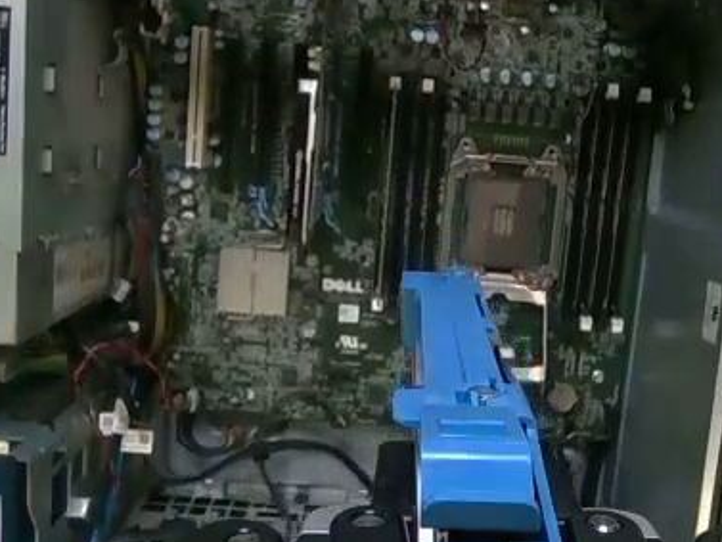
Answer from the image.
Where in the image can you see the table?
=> I don't see any table in this image.
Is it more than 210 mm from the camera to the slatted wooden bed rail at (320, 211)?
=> I don't see any slatted wooden bed rail in this image.
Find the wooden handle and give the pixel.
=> I can't tell, because I don't see any wooden handle.
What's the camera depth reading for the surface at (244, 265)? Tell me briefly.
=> The camera is separated from the surface at (244, 265) by 497 mm.
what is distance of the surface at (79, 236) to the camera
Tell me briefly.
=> The surface at (79, 236) has a depth from the camera of 419 mm.
